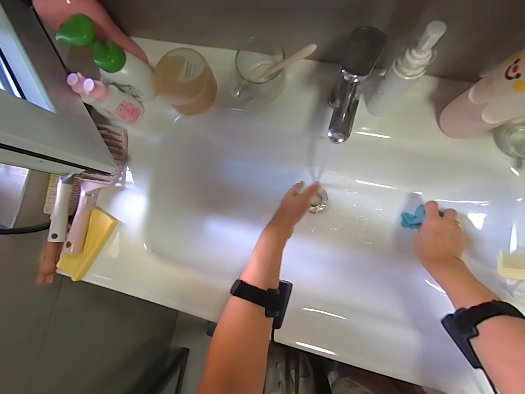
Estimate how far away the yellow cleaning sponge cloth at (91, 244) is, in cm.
46.1
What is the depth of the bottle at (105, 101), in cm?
42.8
